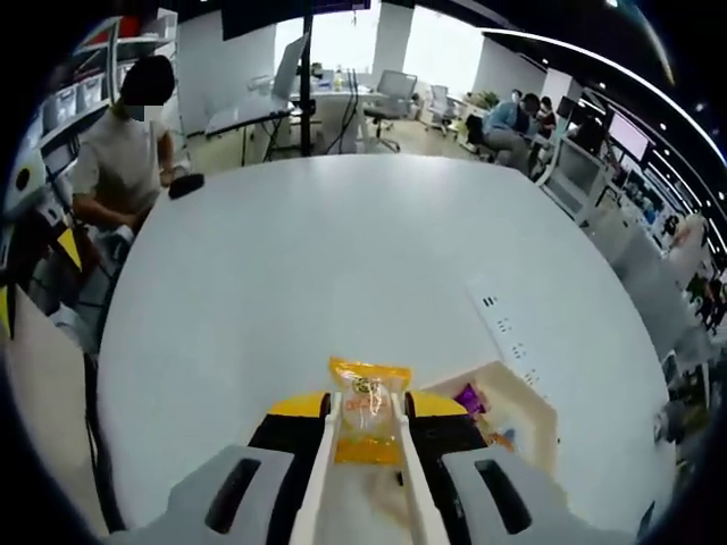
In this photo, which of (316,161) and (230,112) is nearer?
(316,161)

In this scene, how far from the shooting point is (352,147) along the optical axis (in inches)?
84.06

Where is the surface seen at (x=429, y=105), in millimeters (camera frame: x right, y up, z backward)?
(1079, 3056, -3282)

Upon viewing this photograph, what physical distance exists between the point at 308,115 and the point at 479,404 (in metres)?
0.895

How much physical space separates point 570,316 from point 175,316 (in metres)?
0.623

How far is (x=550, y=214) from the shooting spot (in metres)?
0.551

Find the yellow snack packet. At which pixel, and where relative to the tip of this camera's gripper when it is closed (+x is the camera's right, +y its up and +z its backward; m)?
[366,418], offset (-0.012, -0.017, 0.017)

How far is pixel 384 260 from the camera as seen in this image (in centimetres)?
33.9

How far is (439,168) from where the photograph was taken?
58.3cm

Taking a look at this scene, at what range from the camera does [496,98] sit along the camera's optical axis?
2533mm

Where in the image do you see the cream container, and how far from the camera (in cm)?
[524,418], 19.9 cm

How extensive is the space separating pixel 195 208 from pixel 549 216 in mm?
894

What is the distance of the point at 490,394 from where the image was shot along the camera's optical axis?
0.219 metres

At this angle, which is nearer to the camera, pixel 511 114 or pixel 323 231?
pixel 323 231

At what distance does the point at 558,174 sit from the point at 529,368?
180.8 cm

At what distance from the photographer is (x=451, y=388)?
0.707 feet

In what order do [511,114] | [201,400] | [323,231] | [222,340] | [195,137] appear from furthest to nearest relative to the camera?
[195,137] → [511,114] → [323,231] → [222,340] → [201,400]

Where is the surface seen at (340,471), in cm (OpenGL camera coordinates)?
(-2.6, -17.7, -16.9)

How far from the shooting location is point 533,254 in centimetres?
40.3
